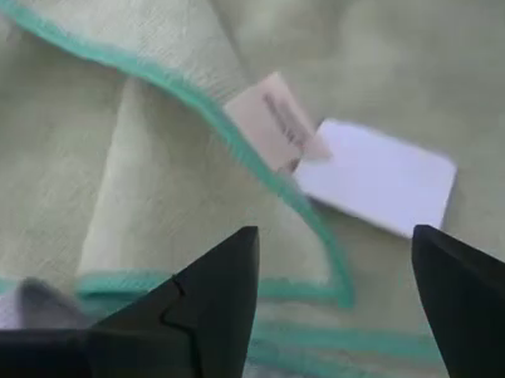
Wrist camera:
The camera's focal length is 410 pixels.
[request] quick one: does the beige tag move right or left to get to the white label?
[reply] right
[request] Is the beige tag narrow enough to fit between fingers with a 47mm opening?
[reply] yes
